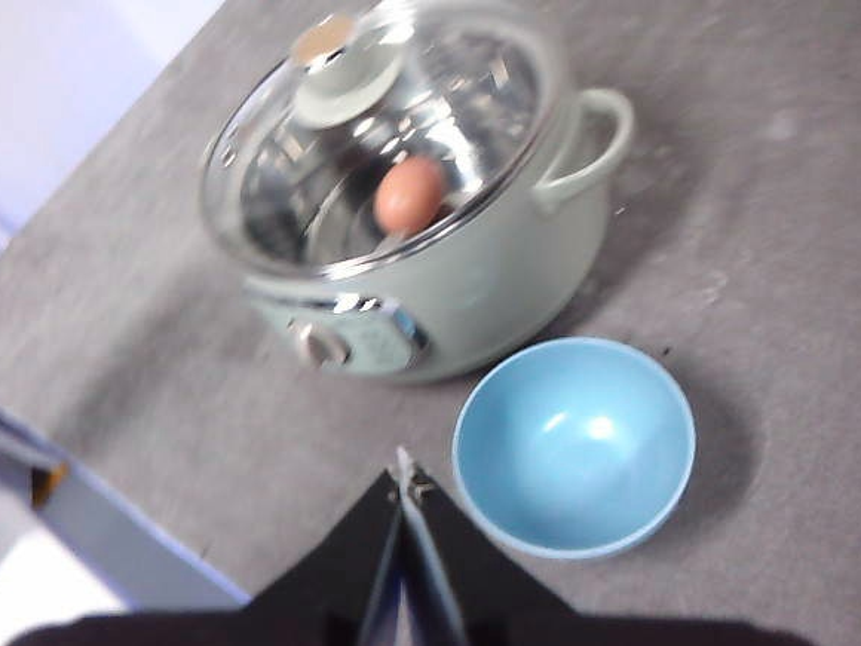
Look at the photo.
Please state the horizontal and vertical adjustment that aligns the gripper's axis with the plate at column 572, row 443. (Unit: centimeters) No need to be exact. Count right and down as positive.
(+10, +11)
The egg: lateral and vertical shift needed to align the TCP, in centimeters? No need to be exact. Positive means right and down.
(+1, -1)
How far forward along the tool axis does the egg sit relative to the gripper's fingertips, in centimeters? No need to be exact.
33
